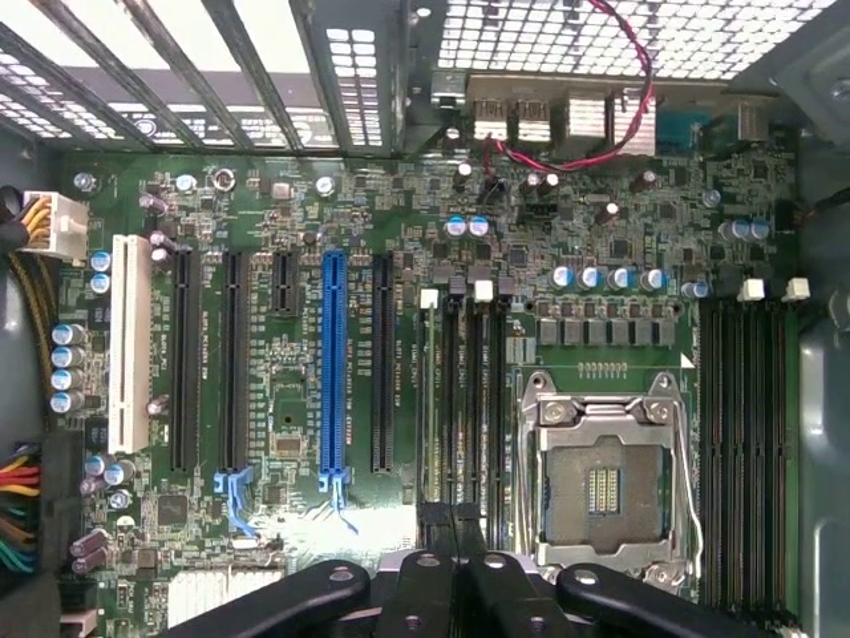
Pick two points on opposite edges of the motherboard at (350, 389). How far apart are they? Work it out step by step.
Actual size ≈ 26.9 cm
Edge pixels: (73, 395), (703, 383)
Size in pixels = √((703 − 73)² + (395 − 383)²) = 630 px
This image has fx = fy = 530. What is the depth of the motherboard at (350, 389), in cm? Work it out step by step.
Distance = focal length × actual size / size in pixels = 530 × 26.9 / 630 = 22.6 cm
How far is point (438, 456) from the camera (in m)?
0.222
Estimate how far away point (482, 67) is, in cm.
18.8
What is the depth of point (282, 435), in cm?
22.0
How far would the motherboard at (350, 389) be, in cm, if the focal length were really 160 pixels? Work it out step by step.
Distance = focal length × actual size / size in pixels = 160 × 26.9 / 630 = 6.8 cm
